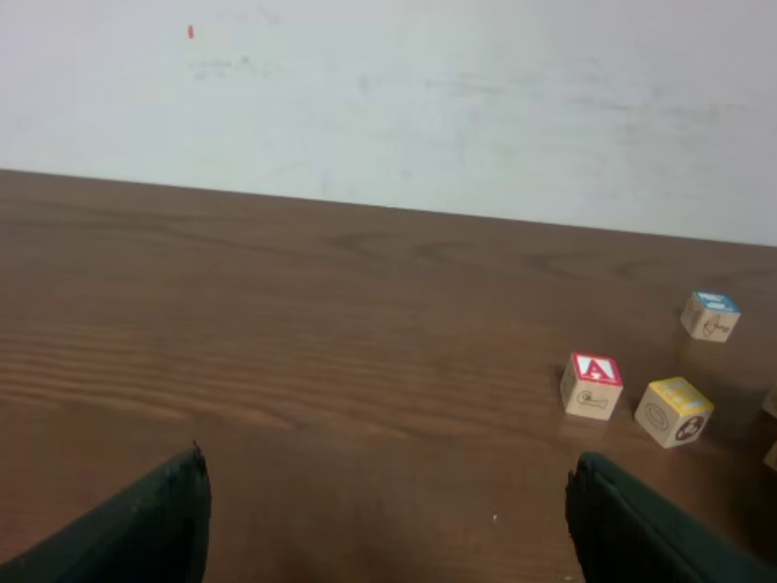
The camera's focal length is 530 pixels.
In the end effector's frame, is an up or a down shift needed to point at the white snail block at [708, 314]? Move the gripper down.
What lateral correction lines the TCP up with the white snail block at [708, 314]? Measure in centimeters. Maybe 26 centimeters to the right.
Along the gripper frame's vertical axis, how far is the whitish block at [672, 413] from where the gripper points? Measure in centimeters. Move 14 centimeters down.
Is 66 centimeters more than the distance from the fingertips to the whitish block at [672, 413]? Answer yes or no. Yes.
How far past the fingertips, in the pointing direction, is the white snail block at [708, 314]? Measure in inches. About 12 inches along the axis.
